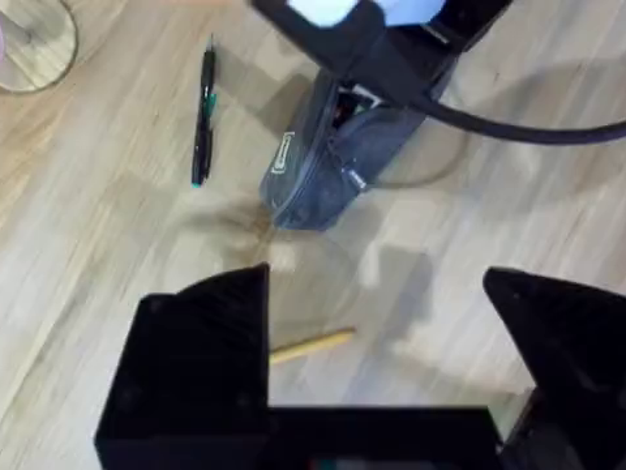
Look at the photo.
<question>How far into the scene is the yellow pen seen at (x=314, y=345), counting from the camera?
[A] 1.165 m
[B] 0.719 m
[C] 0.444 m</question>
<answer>C</answer>
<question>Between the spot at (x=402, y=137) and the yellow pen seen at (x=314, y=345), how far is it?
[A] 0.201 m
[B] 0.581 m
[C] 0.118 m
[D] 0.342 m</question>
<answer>A</answer>
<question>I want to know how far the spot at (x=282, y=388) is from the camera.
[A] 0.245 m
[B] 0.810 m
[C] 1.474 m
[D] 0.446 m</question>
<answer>D</answer>
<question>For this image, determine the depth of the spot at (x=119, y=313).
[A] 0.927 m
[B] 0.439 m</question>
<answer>B</answer>
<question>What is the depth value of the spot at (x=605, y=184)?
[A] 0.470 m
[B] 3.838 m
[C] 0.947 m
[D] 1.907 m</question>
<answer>A</answer>
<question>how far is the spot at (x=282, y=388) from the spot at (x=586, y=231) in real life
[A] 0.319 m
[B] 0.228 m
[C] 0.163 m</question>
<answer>A</answer>
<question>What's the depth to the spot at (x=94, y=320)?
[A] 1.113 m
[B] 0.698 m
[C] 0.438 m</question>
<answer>C</answer>
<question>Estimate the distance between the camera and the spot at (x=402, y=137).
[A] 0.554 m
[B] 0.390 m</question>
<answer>B</answer>
